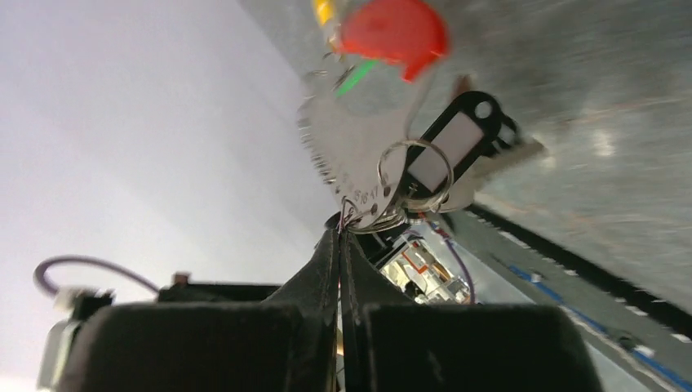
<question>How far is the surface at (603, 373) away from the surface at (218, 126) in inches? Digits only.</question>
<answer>27.5</answer>
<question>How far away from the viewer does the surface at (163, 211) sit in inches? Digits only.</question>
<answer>28.7</answer>
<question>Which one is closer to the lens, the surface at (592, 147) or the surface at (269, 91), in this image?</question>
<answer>surface at (592, 147)</answer>
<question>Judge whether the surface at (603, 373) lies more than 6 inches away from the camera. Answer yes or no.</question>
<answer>Yes.</answer>
